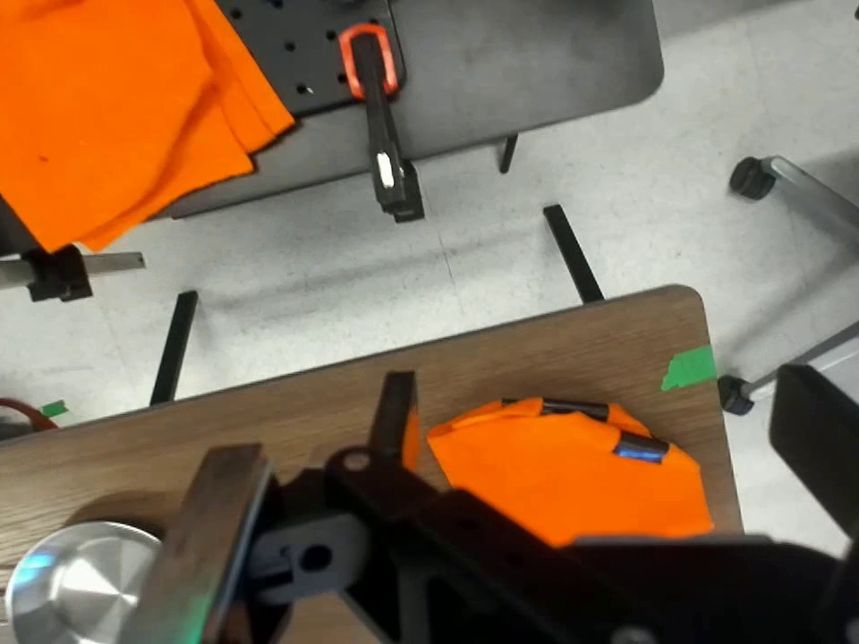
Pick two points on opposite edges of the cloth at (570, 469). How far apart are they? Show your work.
Physical size ≈ 18.4 cm
Edges: (447, 479), (696, 460)
Size in the image = √((696 − 447)² + (479 − 460)²) = 250 px
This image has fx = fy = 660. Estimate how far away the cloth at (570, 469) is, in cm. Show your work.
Depth = focal length × physical size ÷ size in the image = 660 × 18.4 ÷ 250 = 48.6 cm
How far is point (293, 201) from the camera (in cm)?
118.7
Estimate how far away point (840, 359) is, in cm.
107.4
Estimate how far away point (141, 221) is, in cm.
41.9
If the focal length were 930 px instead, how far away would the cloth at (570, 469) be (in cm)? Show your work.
Depth = focal length × physical size ÷ size in the image = 930 × 18.4 ÷ 250 = 68.4 cm
